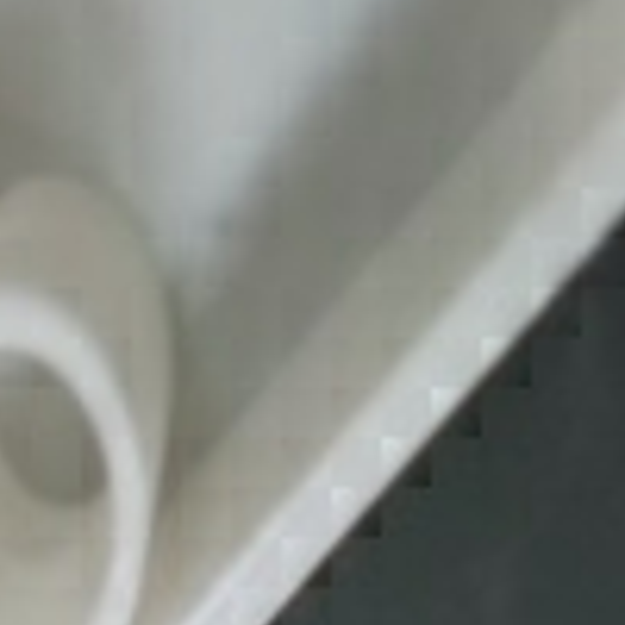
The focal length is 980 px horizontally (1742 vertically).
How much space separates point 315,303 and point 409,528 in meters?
0.027

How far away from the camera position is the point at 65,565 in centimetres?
15.8

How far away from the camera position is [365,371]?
5.76 inches

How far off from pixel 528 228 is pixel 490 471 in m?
0.030

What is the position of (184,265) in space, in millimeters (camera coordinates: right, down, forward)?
(-20, -4, 152)

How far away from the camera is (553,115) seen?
0.469 feet

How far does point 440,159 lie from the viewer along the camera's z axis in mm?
150

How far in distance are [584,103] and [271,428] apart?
0.054m

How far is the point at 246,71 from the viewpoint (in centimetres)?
14.7

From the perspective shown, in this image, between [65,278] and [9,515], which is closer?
[65,278]

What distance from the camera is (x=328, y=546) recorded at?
0.148 metres

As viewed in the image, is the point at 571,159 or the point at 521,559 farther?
the point at 521,559

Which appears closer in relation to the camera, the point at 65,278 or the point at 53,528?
the point at 65,278

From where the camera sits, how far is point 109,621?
14.8 centimetres

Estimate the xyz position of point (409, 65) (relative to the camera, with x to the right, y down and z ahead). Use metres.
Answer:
(0.015, -0.021, 0.147)

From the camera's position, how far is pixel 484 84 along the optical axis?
0.148 m

